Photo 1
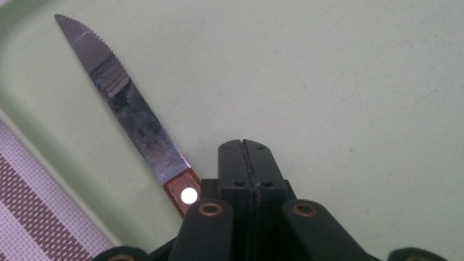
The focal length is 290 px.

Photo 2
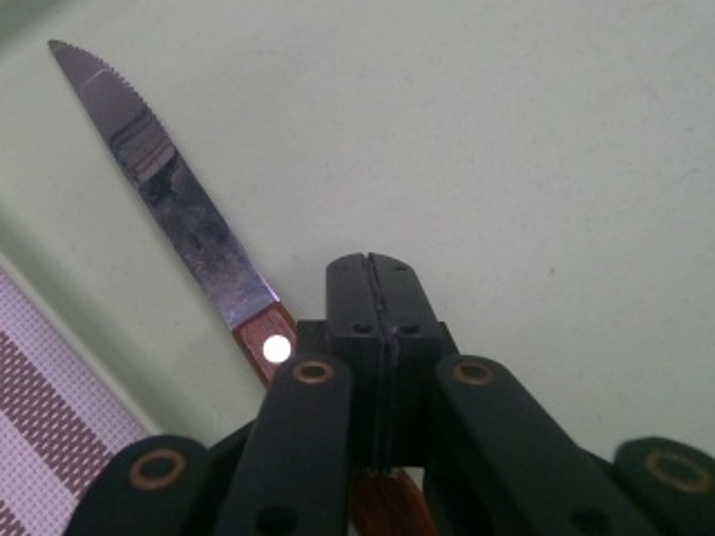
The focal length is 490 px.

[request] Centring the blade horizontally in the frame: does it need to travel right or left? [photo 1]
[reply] right
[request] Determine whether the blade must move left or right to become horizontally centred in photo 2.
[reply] right
